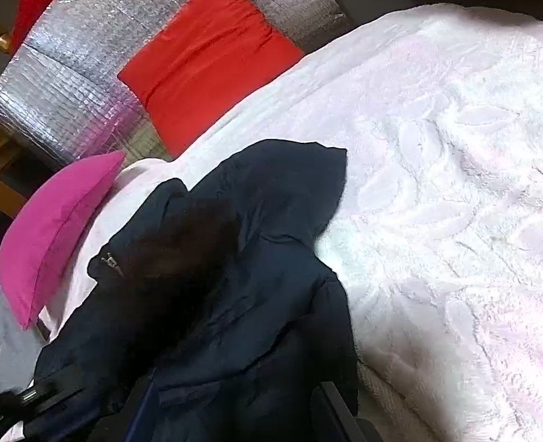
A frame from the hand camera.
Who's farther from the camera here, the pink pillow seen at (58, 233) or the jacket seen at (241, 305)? pink pillow
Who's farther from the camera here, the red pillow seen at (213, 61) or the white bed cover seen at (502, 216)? red pillow
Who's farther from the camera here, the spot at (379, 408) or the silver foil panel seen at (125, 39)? silver foil panel seen at (125, 39)
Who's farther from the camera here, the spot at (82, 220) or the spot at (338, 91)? spot at (82, 220)
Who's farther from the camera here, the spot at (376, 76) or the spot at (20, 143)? spot at (20, 143)
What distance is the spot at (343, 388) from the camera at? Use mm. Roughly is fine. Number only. 141
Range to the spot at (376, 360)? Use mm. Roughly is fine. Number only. 160
